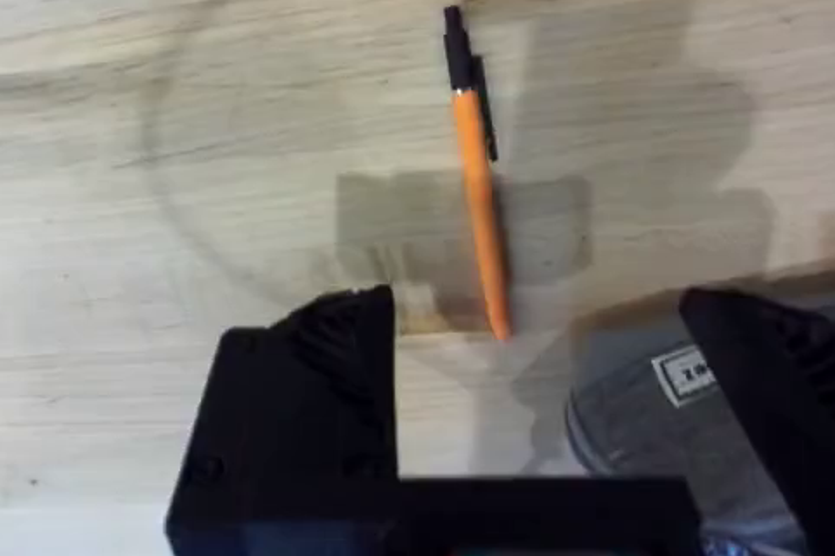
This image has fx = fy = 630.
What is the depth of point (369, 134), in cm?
27.4
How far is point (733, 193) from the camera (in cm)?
26.7
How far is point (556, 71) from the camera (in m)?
0.26
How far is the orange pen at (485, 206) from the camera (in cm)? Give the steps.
True size ≈ 14.3 cm
Endpoints: (456, 7), (505, 338)
Size in the image = √((505 - 456)² + (338 - 7)²) = 335 px
Distance = focal length × true size / size in the image = 630 × 14.3 / 335 = 26.9 cm
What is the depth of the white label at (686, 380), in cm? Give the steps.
True size ≈ 2.0 cm
Endpoints: (672, 351), (696, 398)
Size in the image = √((696 - 672)² + (398 - 351)²) = 53 px
Distance = focal length × true size / size in the image = 630 × 2.0 / 53 = 23.8 cm
